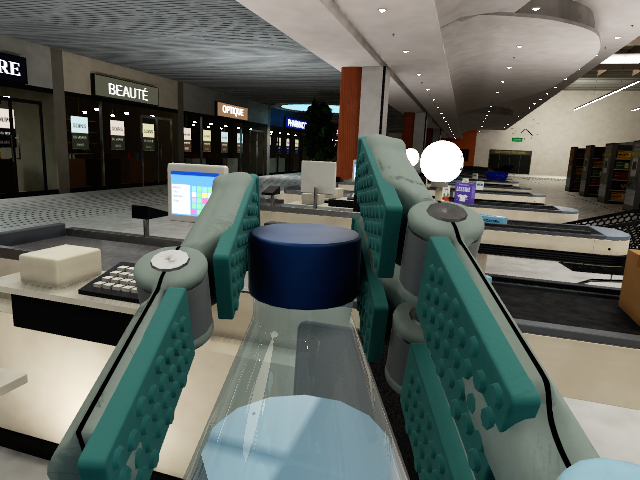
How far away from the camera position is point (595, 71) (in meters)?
33.891

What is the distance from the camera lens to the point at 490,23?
8.186m

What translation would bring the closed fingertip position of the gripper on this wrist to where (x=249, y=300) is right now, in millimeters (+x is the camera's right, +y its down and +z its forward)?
(-262, 231, 1609)

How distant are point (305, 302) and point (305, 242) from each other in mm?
15

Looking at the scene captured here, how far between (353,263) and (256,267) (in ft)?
0.082

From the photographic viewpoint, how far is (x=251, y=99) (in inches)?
841.95

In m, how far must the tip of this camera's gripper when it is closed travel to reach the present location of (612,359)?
1.590

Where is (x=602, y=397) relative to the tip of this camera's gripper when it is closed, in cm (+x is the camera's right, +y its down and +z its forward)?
(87.6, 48.9, 129.2)

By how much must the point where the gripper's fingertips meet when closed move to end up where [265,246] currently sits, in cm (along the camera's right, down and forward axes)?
(-1.0, 0.5, -1.5)

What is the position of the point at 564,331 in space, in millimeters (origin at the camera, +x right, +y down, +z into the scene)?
(754, 282, 1422)

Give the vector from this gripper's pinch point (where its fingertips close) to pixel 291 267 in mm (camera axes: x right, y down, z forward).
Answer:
(-3, 10, -18)

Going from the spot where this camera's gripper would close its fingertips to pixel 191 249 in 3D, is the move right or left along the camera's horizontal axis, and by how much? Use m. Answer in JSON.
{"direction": "left", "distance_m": 0.024}

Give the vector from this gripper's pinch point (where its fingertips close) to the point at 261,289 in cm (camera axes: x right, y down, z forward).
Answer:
(-1.1, 1.6, -1.2)

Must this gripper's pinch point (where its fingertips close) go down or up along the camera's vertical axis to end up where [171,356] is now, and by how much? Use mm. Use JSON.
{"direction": "down", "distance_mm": 23}

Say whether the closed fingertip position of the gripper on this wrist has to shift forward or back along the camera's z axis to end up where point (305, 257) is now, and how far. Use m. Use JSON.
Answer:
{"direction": "back", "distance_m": 0.018}

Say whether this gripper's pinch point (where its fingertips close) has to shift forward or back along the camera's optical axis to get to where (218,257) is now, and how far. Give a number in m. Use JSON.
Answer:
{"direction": "back", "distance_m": 0.030}

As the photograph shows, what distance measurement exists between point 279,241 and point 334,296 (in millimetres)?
20

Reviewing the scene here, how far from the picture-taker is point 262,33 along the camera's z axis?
9033 mm

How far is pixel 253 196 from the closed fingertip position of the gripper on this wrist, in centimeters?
1.8

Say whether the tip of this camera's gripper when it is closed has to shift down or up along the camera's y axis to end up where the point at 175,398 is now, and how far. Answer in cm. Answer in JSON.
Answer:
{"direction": "down", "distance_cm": 3.3}
